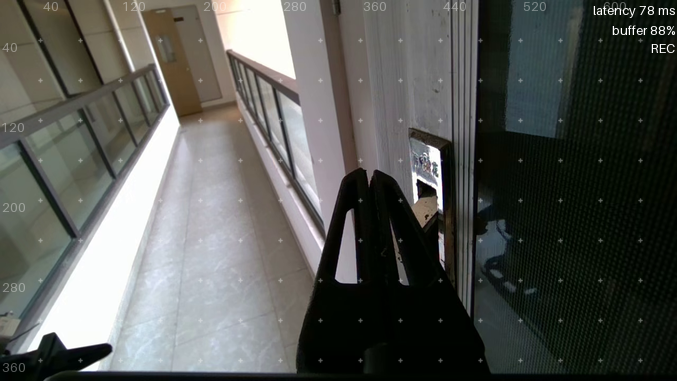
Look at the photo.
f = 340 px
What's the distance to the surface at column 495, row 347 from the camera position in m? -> 0.461 m.
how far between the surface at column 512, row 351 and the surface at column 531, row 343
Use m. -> 0.051 m.
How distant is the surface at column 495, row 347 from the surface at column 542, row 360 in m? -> 0.080 m.
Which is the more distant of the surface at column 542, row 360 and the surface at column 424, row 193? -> The surface at column 424, row 193.
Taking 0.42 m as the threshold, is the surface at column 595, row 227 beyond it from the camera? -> No.
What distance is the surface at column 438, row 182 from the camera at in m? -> 0.458 m.
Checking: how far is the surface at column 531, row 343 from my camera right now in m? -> 0.391 m.
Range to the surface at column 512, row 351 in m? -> 0.433 m.
